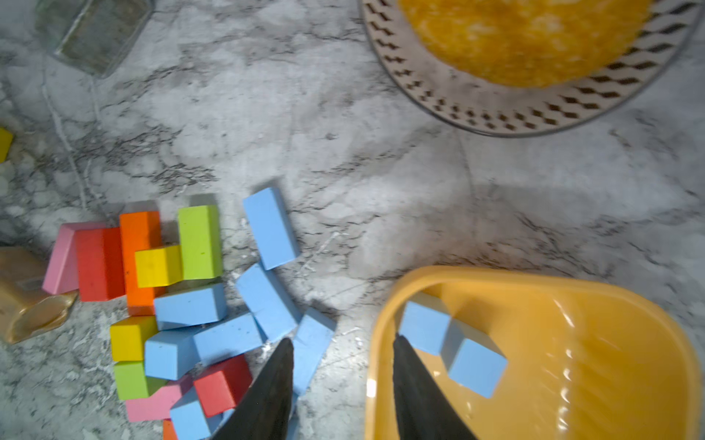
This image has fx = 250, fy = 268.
Drawing a vertical line through the blue block located at 265,209, how many of the blue cube located at 427,316 and the blue block located at 265,209 lie strictly to its left in the picture: one or none?
Answer:
none
Reading the photo row by row from the top, which of the blue cube located at 427,316 or the blue block located at 265,209 would you reach first?
Answer:
the blue block
Which side, right or left, should the arm veer to deliberately nudge the yellow tray located at 600,378?
Answer:
right
Suppose the frame gets spun around a half turn. Would the blue cube located at 427,316 then be to the left or right of the blue block located at 265,209?
Answer:
left
